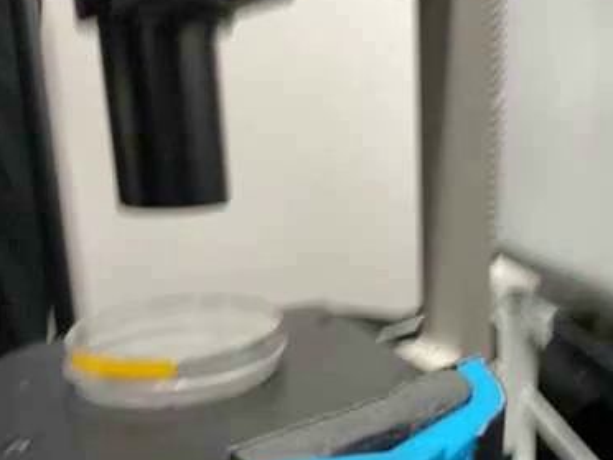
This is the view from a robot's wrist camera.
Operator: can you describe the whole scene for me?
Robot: a clear round dish with a yellow strip on its side sits on a dark flat surface, below a black cylinder that looks like a lens. a gripper finger in grey and bright blue pokes in at the bottom, and there's a pale panel and a grey upright post behind. the picture is fairly blurry.
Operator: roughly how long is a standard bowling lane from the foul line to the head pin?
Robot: it's 60 feet, or about 18.3 metres.
Operator: distance between the dish at pixel 200,358 and the point at 289,101?
Robot: Approx. 82.8 cm
Operator: Check if the stage at pixel 60,449 is closer to camera than the point at 61,104. Reply YES or NO.
Robot: YES
Operator: The point at 463,208 is how far from the camera?
Robot: Approx. 34.5 cm
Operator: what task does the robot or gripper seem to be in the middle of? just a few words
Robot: handling a dish under a microscope-like device
Operator: Please report the distance between the lens and the dish at pixel 200,358.
Robot: Approx. 30.4 cm
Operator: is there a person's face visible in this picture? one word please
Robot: no
